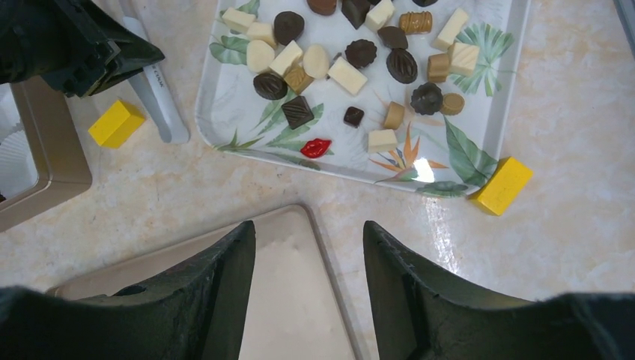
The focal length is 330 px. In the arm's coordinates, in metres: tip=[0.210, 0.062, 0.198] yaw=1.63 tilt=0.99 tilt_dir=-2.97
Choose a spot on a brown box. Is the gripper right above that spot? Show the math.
Brown box: pixel (64, 179)
Spot straight below the gripper: (343, 222)
Offset right in the picture ≈ -0.294 m
Offset up in the picture ≈ 0.044 m
Picture right, in the arm's axes = (cos(yaw), sin(yaw)) = (cos(1.63), sin(1.63)) = (-0.059, 0.998)
Picture up, in the arm's axes = (-sin(yaw), cos(yaw)) = (-0.998, -0.059)
Move = offset right × picture right + offset up × picture up = -0.294 × (-0.059, 0.998) + 0.044 × (-0.998, -0.059) = (-0.027, -0.296) m
New position = tip + move = (0.210, 0.062) + (-0.027, -0.296) = (0.183, -0.234) m
Distance to move = √((-0.027)² + (-0.296)²) = 0.297 m
Lined up (within 0.02 m)? 0.297 ≥ 0.02, so no
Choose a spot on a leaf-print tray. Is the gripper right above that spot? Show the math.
Leaf-print tray: pixel (442, 161)
Spot straight below the gripper: (343, 222)
Offset right in the picture ≈ 0.098 m
Offset up in the picture ≈ 0.059 m
Picture right, in the arm's axes = (cos(yaw), sin(yaw)) = (cos(1.63), sin(1.63)) = (-0.059, 0.998)
Picture up, in the arm's axes = (-sin(yaw), cos(yaw)) = (-0.998, -0.059)
Move = offset right × picture right + offset up × picture up = 0.098 × (-0.059, 0.998) + 0.059 × (-0.998, -0.059) = (-0.065, 0.094) m
New position = tip + move = (0.210, 0.062) + (-0.065, 0.094) = (0.145, 0.156) m
Distance to move = √((-0.065)² + 0.094²) = 0.114 m
Lined up (within 0.02 m)? 0.114 ≥ 0.02, so no
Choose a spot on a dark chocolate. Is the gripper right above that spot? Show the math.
Dark chocolate: pixel (296, 109)
Spot straight below the gripper: (343, 222)
Offset right in the picture ≈ -0.044 m
Offset up in the picture ≈ 0.112 m
Picture right, in the arm's axes = (cos(yaw), sin(yaw)) = (cos(1.63), sin(1.63)) = (-0.059, 0.998)
Picture up, in the arm's axes = (-sin(yaw), cos(yaw)) = (-0.998, -0.059)
Move = offset right × picture right + offset up × picture up = -0.044 × (-0.059, 0.998) + 0.112 × (-0.998, -0.059) = (-0.109, -0.051) m
New position = tip + move = (0.210, 0.062) + (-0.109, -0.051) = (0.101, 0.011) m
Distance to move = √((-0.109)² + (-0.051)²) = 0.120 m
Lined up (within 0.02 m)? 0.120 ≥ 0.02, so no
